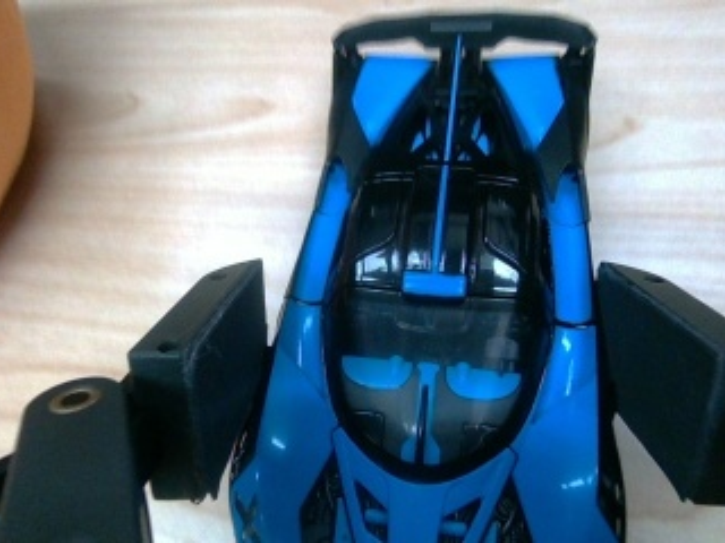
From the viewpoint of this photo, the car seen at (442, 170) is 91 millimeters away.
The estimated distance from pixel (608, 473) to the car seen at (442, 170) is 57 millimeters.
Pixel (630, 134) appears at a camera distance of 145 millimeters.
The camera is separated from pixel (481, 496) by 72 millimeters.
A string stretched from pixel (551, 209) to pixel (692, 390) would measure 36 millimeters.
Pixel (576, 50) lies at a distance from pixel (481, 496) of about 84 millimeters.
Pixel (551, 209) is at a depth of 86 millimeters.
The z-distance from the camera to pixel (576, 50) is 95 millimeters.
